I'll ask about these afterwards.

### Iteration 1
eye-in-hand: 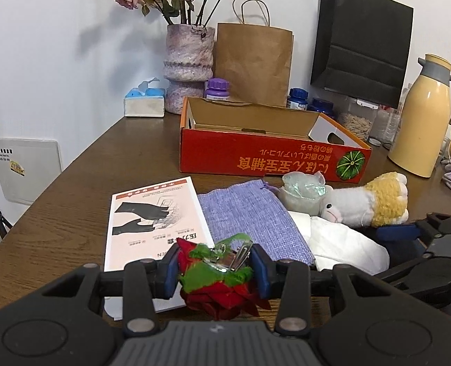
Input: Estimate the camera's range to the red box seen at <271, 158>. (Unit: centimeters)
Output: 38.6 centimeters
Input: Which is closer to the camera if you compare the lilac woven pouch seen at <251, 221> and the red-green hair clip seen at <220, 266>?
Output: the red-green hair clip
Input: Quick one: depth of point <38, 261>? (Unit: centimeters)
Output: 20.0 centimeters

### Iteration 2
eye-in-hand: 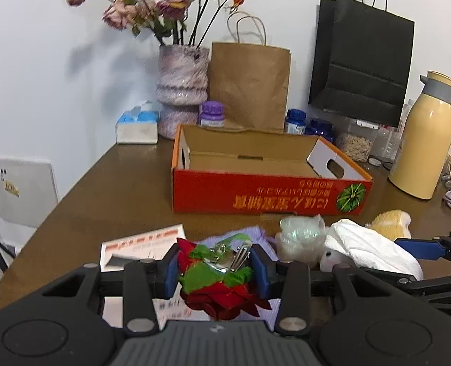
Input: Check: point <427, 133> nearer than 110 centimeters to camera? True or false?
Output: true
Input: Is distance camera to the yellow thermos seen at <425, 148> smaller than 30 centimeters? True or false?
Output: false

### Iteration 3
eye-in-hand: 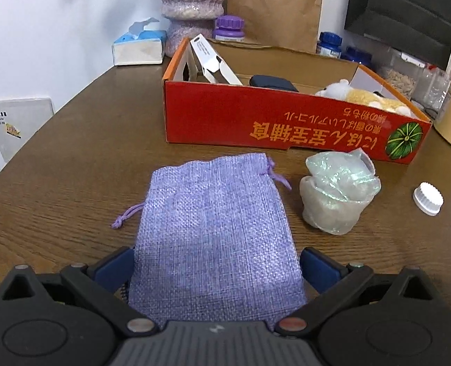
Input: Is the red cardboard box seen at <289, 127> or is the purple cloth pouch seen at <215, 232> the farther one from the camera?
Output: the red cardboard box
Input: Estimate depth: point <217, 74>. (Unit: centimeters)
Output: 23.6 centimeters
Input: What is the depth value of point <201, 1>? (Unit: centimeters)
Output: 40.5 centimeters
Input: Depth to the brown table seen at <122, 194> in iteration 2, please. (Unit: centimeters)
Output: 39.5 centimeters

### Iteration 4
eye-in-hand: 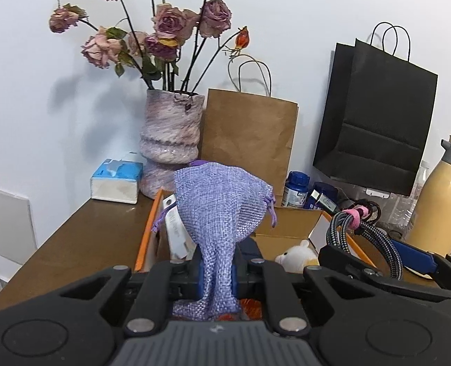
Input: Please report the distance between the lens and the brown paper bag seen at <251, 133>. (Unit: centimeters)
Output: 55.0 centimeters
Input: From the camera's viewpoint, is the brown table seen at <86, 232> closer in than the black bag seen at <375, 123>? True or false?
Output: true
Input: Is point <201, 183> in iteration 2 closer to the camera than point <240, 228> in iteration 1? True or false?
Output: false
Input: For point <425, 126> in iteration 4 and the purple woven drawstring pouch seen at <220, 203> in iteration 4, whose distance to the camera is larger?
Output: point <425, 126> in iteration 4
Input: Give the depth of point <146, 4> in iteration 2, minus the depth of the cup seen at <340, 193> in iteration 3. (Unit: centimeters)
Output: 30.9 centimeters
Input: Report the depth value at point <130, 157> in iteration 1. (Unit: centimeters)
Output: 41.5 centimeters
